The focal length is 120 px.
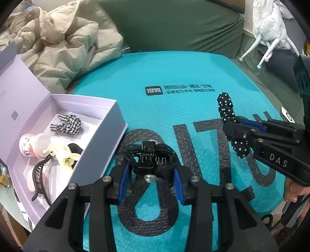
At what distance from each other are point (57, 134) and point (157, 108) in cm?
23.2

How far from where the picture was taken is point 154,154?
99 millimetres

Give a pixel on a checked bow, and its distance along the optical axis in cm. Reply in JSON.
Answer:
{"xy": [68, 124], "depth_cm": 18.5}

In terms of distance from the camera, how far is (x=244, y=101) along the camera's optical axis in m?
0.255

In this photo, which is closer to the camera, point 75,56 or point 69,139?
point 69,139

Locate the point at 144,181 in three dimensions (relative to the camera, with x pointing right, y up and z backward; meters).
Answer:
(-0.010, -0.080, -0.156)

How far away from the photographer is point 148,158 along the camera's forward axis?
97mm

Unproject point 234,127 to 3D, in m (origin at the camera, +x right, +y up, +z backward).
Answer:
(0.107, -0.003, -0.126)

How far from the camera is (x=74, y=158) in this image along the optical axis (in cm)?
12.6

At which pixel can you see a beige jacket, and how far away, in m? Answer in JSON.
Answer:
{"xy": [68, 43], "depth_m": 0.262}

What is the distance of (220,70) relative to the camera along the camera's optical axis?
0.351 metres

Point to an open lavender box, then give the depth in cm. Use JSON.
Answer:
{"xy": [97, 135], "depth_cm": 13.2}

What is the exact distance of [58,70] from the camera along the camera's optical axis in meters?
0.250

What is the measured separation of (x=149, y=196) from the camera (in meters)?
0.141

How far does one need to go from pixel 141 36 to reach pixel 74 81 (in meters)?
0.349

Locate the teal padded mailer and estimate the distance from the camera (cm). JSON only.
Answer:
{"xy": [174, 74], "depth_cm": 32.9}

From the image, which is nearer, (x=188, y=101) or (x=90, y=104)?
(x=90, y=104)

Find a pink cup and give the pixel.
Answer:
(33, 145)

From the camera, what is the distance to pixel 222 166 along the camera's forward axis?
0.523 ft

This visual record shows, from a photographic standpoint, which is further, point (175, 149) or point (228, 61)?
point (228, 61)

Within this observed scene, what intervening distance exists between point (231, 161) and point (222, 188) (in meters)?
0.130

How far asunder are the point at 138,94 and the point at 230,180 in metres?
0.256

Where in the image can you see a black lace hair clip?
[39,176]
